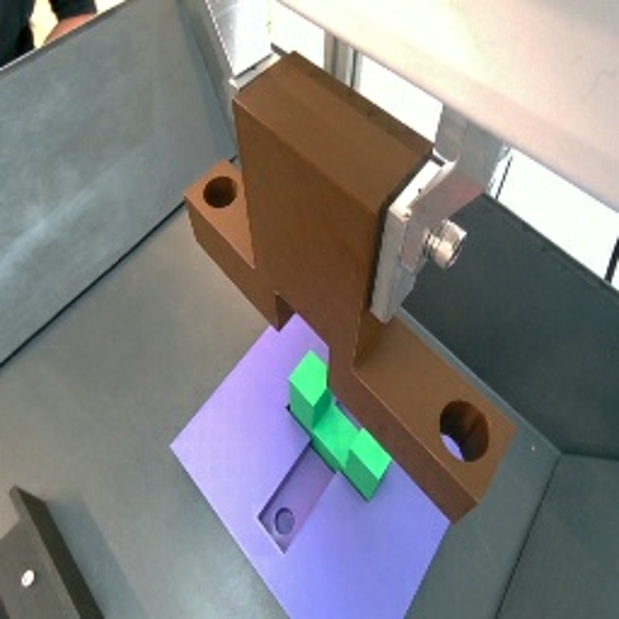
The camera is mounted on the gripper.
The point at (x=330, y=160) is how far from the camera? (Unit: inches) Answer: Approx. 4.4in.
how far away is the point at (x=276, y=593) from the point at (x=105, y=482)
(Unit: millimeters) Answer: Approx. 212mm.
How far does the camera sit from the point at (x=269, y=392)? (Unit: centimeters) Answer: Approx. 38.7cm.
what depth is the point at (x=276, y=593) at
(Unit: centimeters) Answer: Approx. 31.3cm.
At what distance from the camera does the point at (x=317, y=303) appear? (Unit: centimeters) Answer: Approx. 15.2cm.
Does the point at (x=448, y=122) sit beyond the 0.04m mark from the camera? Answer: Yes.
